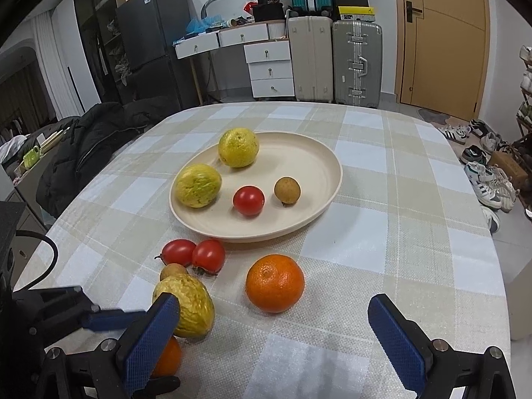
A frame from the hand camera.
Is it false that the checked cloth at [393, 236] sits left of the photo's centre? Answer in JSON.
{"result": "yes"}
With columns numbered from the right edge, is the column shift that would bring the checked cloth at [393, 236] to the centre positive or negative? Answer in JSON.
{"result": "positive"}
